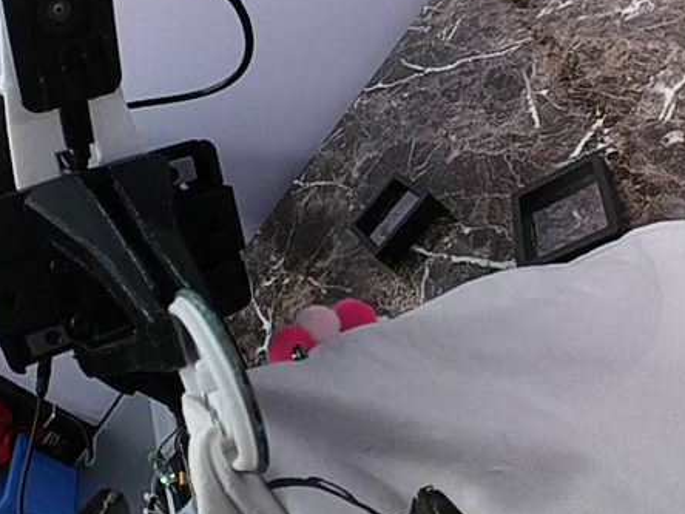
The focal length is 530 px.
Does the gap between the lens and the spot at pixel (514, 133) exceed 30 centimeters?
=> Yes.
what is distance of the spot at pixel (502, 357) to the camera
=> 22.6 centimeters.
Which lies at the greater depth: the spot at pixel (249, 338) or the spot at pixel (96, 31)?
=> The spot at pixel (249, 338).
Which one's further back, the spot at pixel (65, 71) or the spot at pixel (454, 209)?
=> The spot at pixel (454, 209).
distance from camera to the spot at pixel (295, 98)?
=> 72.3 centimeters.
